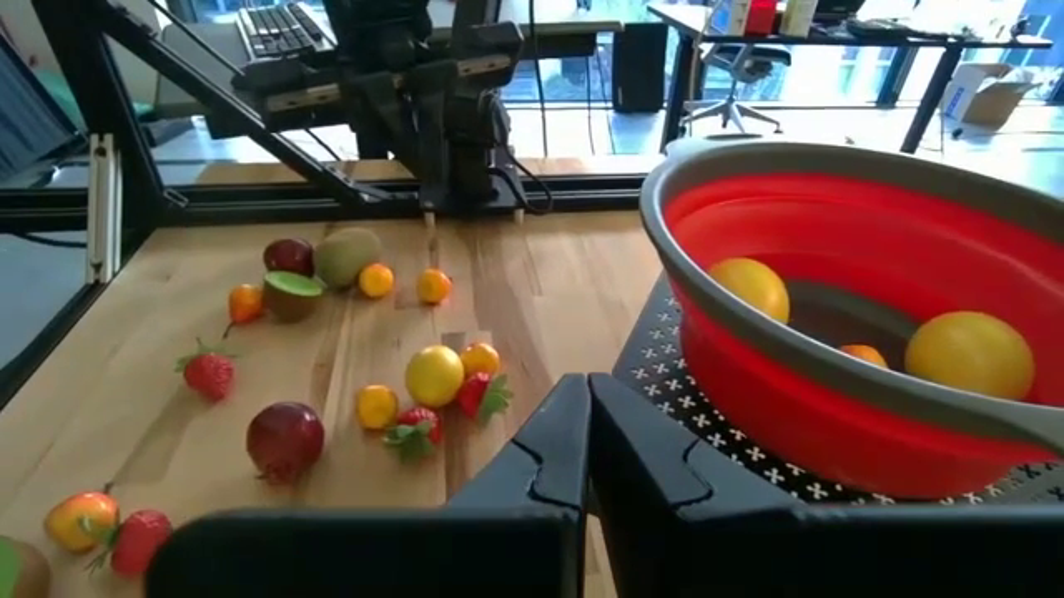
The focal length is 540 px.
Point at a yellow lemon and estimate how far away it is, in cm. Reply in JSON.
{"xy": [970, 354], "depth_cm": 21.6}
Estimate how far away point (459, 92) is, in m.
0.411
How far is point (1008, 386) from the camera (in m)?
0.212
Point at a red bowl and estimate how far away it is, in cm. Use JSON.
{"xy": [888, 226], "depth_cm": 27.7}
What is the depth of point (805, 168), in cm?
28.0
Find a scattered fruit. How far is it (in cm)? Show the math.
Location: (286, 431)
Opposite edges: (285, 402), (285, 484)
Size in the image = 484 - 402 = 82 px
Real size ≈ 5.2 cm
Depth = focal length · real size / size in the image = 540 · 5.2 / 82 = 34.2 cm
